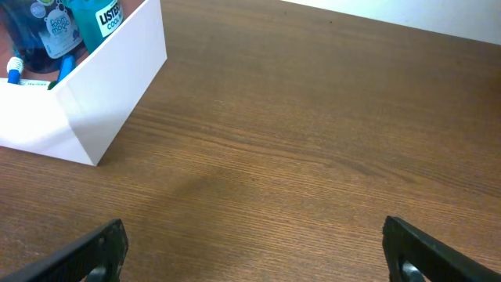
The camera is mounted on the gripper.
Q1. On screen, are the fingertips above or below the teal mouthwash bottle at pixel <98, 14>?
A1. below

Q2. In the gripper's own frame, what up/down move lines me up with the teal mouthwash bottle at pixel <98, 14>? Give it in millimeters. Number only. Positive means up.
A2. 80

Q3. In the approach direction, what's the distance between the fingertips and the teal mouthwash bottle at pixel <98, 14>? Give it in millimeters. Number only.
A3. 187

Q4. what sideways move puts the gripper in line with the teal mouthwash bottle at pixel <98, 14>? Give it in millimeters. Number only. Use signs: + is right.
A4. -140

